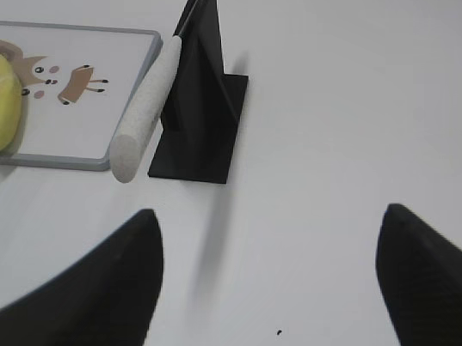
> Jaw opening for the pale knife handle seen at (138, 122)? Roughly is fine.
Approximately 19 millimetres.
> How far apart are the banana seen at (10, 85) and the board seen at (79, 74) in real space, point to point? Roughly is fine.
Approximately 73 millimetres.
